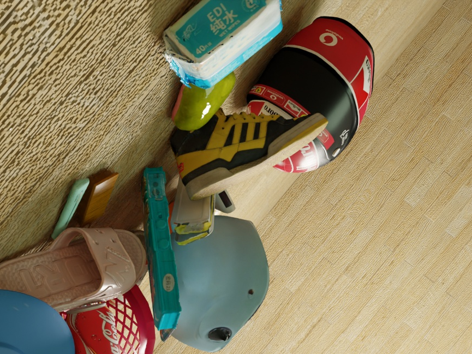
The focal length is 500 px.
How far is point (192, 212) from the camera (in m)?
0.80
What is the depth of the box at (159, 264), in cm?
77.1
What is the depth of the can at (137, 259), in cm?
93.3
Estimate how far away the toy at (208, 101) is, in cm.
66.5
